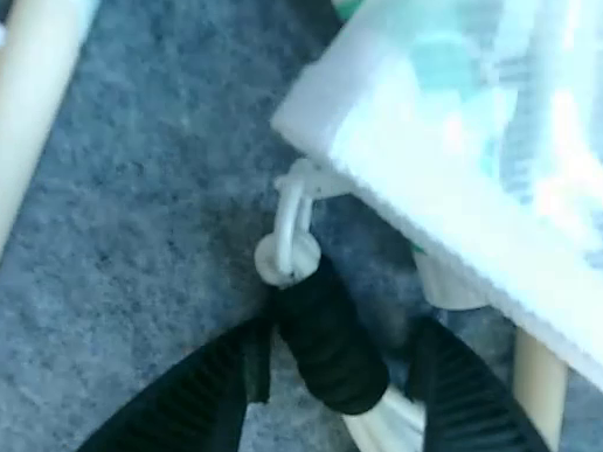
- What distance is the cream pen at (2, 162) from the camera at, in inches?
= 4
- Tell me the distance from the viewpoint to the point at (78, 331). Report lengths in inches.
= 5
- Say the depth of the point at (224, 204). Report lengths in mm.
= 109
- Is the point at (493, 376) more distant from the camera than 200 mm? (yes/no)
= no
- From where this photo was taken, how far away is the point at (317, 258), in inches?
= 4
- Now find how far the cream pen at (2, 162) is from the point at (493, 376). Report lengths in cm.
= 10
